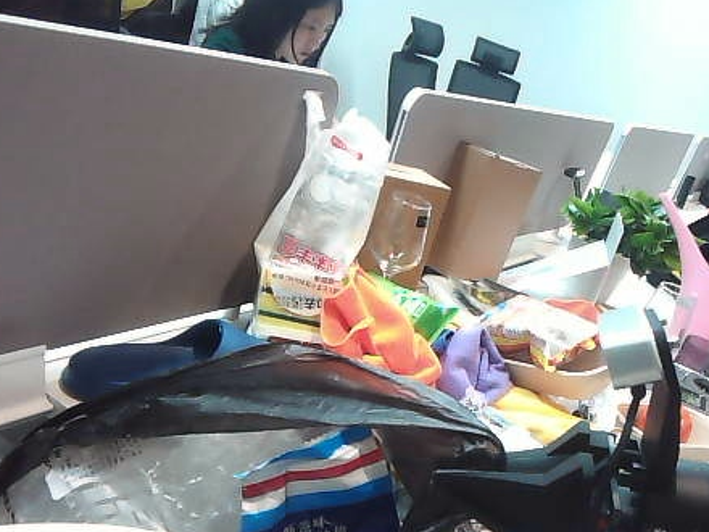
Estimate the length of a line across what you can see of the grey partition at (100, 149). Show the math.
Real span ≈ 32.5 cm
Edges: (67, 344), (120, 36)
Apparent span = √((120 - 67)² + (344 - 36)²) = 313 px
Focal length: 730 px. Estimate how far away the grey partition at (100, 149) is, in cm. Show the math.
Distance = focal length × real span / apparent span = 730 × 32.5 / 313 = 75.8 cm
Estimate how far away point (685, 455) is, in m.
1.06
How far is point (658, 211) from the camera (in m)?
1.57
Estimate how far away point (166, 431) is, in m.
0.42
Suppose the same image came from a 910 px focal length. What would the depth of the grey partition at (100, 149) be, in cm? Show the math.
Distance = focal length × real span / apparent span = 910 × 32.5 / 313 = 94.5 cm
